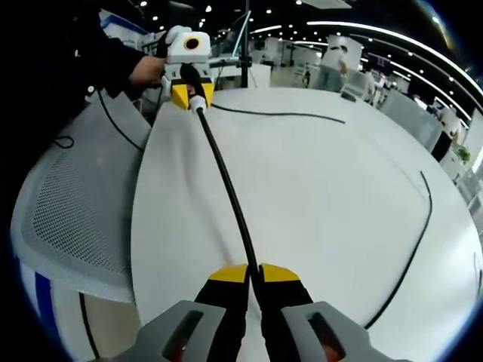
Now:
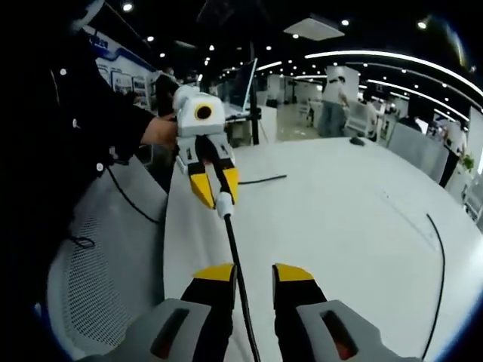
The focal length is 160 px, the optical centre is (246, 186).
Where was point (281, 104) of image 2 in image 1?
[277, 66]
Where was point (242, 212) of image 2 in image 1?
[223, 133]
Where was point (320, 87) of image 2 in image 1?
[319, 54]
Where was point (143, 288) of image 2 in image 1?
[116, 203]
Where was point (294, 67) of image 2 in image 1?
[295, 32]
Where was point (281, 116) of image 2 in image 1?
[276, 77]
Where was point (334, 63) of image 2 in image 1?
[337, 33]
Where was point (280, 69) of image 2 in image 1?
[279, 32]
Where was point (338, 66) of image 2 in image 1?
[341, 36]
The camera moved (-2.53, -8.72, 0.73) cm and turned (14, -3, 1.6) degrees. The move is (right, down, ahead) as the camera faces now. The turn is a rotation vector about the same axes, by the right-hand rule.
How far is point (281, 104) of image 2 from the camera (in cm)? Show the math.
Same point in image 1: (277, 66)
Lens distortion: too large to triangulate
Depth ≈ 493.8 cm
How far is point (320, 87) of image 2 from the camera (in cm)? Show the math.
Same point in image 1: (319, 54)
Lens distortion: too large to triangulate
Depth ≈ 420.6 cm
